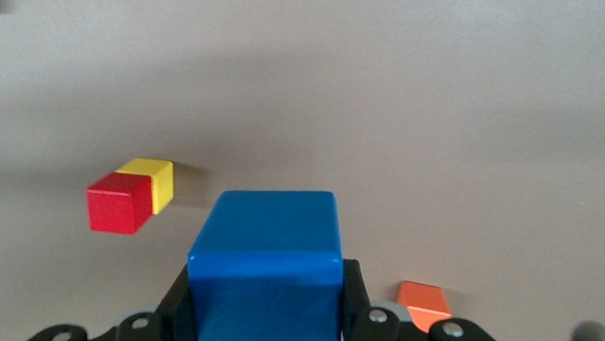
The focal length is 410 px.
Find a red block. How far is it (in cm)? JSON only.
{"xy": [121, 198], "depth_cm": 40.9}
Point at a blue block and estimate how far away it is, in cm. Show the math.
Position in the image: (265, 261)
Opposite edges: (190, 284), (342, 284)
Apparent size = 342 - 190 = 152 px
Actual size: about 5.1 cm
Distance from the camera = focal length * actual size / apparent size = 410 * 5.1 / 152 = 13.8 cm
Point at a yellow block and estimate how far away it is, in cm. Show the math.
Position in the image: (160, 169)
Opposite edges: (137, 158), (171, 197)
Apparent size = sqrt((171 - 137)^2 + (197 - 158)^2) = 52 px
Actual size: about 6.4 cm
Distance from the camera = focal length * actual size / apparent size = 410 * 6.4 / 52 = 50.5 cm
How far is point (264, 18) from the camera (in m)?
0.44
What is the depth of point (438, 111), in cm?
44.9
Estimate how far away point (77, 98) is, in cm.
49.4
